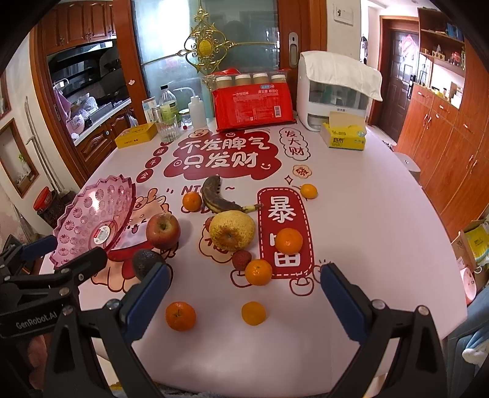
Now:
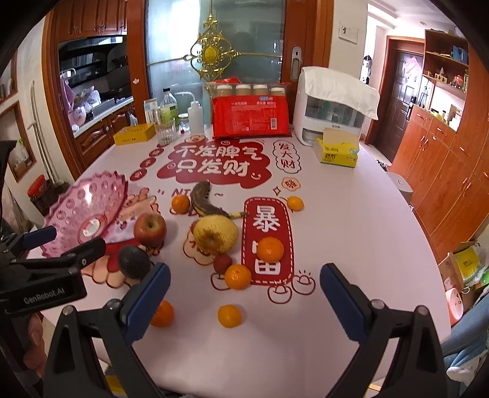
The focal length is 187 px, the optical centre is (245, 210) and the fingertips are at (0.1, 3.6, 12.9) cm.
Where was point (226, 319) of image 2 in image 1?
[250, 316]
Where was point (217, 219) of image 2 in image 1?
[233, 214]
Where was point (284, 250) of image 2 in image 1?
[302, 240]
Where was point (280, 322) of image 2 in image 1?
[304, 315]
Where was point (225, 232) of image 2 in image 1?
[242, 227]
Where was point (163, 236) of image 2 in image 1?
[177, 237]
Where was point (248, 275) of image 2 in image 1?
[269, 269]
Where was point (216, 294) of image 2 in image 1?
[238, 292]
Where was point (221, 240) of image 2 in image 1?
[239, 236]
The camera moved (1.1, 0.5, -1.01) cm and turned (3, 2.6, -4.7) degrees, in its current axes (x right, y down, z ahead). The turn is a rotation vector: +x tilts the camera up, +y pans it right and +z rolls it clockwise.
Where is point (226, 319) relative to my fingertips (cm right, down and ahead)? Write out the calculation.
Match in image 1: (250, 316)
Lens distortion: large, but it mostly cancels out here
Without the rotation = (250, 316) rotated by (-3, -2.6, 4.7) degrees = (232, 329)
Disparity in y = 329 - 319 = 10 px
Pixels from centre = 329 - 210 = 119 px
Depth = (focal length × move down - pixels from centre × move ahead) / disparity = (187 × 0.5 - 119 × (-1.01)) / 10 = (93.5 - (-120.19)) / 10 = 213.69 / 10 = 21.4 cm
Right of the camera ≈ -2.5 cm
Down from the camera ≈ 14.1 cm
Offset = (right, down, depth) - fingertips = (-2.5, 14.1, 21.4) - (0.1, 3.6, 12.9) = (-2.6, 10.5, 8.5) cm
Would the fingertips close on that exact spot? no
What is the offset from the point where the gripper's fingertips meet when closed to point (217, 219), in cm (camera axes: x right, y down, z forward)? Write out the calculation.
Match in image 1: (233, 214)
Lens distortion: small
Without the rotation = (233, 214) rotated by (-3, -2.6, 4.7) degrees = (224, 222)
Disparity in x = 224 - 217 = 7 px, too small to triangulate
Estimated depth ≈ 29.0 cm
Right of the camera = (x - centre x) × depth / focal length = (217 - 245) × 29.0 / 187 = -4.3 cm
Down from the camera = (y - centre y) × depth / focal length = (219 - 210) × 29.0 / 187 = 1.4 cm
Offset = (right, down, depth) - fingertips = (-4.3, 1.4, 29.0) - (0.1, 3.6, 12.9) = (-4.4, -2.2, 16.1) cm
Would the fingertips close on that exact spot? no
